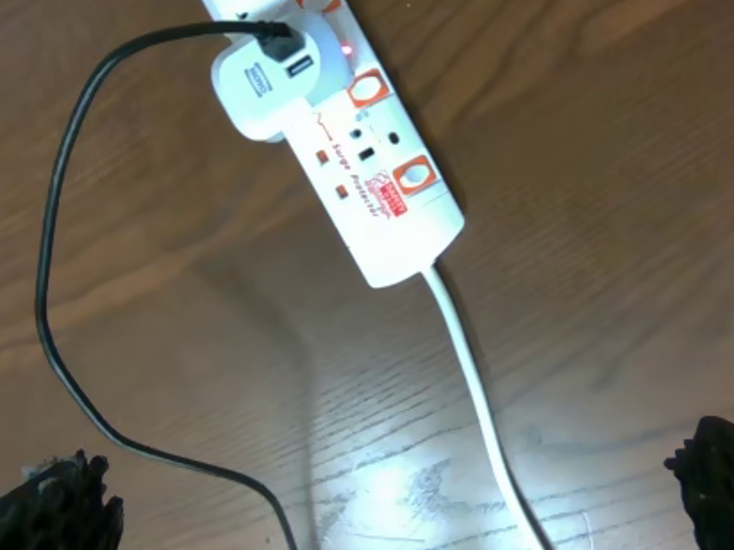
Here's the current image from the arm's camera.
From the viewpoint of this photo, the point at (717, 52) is 312 mm away.
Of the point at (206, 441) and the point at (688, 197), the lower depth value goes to the point at (688, 197).
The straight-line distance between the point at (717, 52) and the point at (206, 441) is 384 mm.
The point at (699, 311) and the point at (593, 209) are 85 mm apart.
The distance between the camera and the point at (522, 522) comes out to 360 mm.
